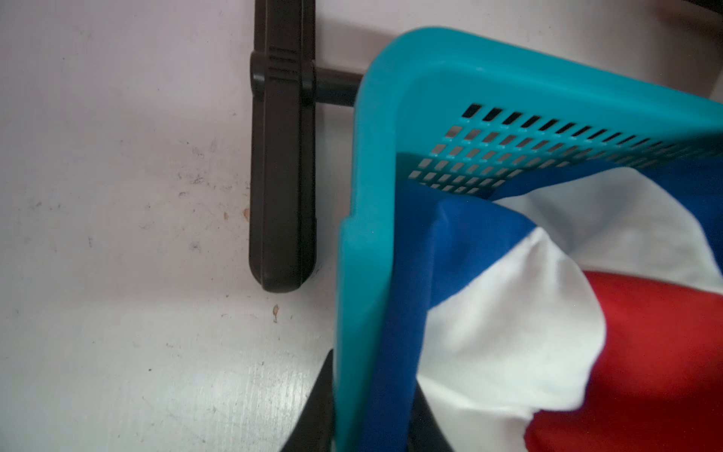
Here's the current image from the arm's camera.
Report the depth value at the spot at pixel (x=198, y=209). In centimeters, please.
15.9
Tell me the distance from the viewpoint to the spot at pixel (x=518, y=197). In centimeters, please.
13.4
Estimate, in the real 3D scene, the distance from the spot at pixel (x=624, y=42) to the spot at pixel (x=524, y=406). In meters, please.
0.369
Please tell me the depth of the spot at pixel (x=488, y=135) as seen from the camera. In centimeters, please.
12.5
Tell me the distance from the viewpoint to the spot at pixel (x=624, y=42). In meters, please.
0.270
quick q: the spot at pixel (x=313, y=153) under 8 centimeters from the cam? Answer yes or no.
No.
